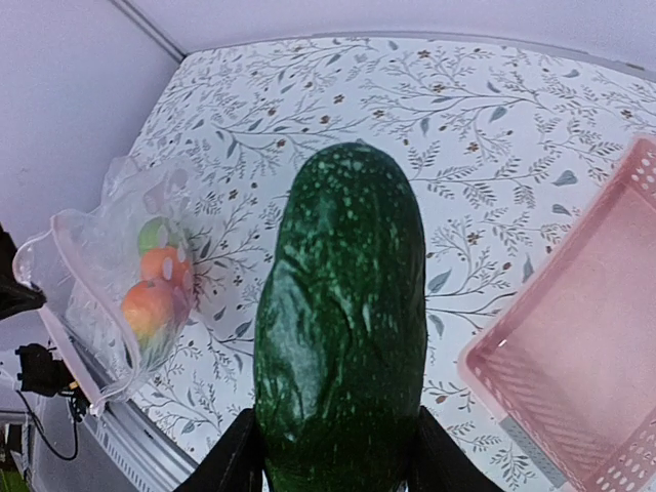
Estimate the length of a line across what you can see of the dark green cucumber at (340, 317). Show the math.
Physical size ≈ 3.7 cm
Edges: (257, 317), (424, 317)
Size in pixels = 424 − 257 = 167 px
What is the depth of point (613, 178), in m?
0.239
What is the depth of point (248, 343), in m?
0.424
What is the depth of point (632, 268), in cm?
26.7
